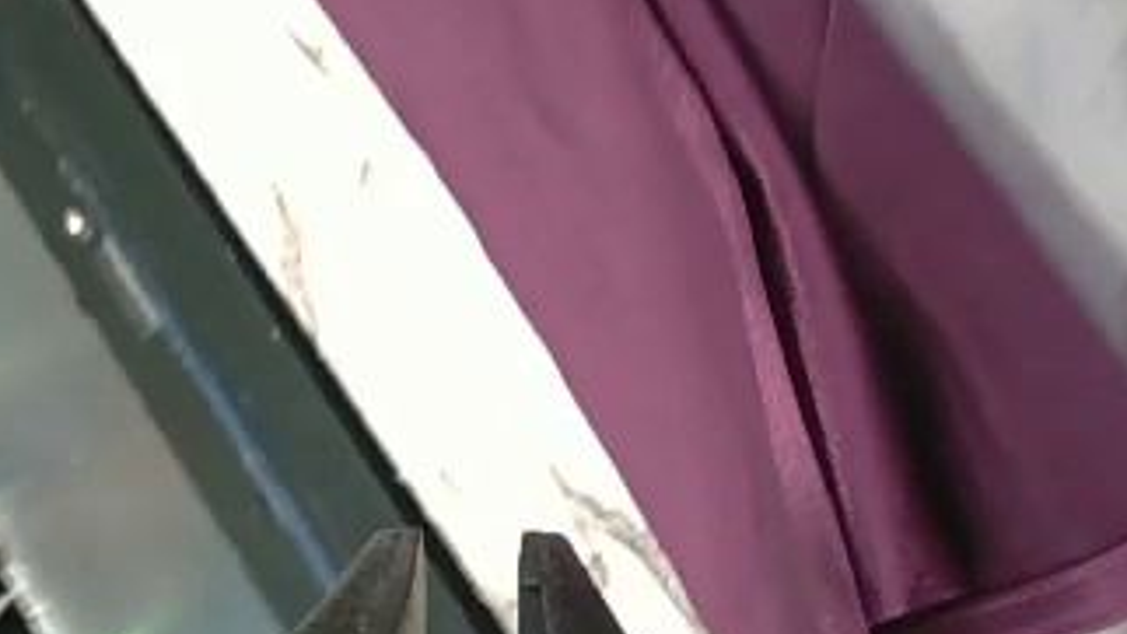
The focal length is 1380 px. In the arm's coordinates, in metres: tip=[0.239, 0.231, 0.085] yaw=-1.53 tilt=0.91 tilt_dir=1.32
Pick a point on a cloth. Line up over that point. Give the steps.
Cloth: at (894, 464)
Going straight down, the gripper lands at: (780, 387)
Error right in the picture ≈ 0.016 m
Error up in the picture ≈ -0.005 m
Picture right, in the arm's axes = (cos(yaw), sin(yaw)) = (cos(-1.53), sin(-1.53)) = (0.041, -0.999)
Picture up, in the arm's axes = (-sin(yaw), cos(yaw)) = (0.999, 0.041)
Move = error right × picture right + error up × picture up = 0.016 × (0.041, -0.999) + (-0.005) × (0.999, 0.041) = (-0.004, -0.016) m
Target = tip + move = (0.239, 0.231) + (-0.004, -0.016) = (0.235, 0.215) m
Distance to move = √((-0.004)² + (-0.016)²) = 0.016 m
Already lined up (within 0.02 m)? 0.016 < 0.02, so yes
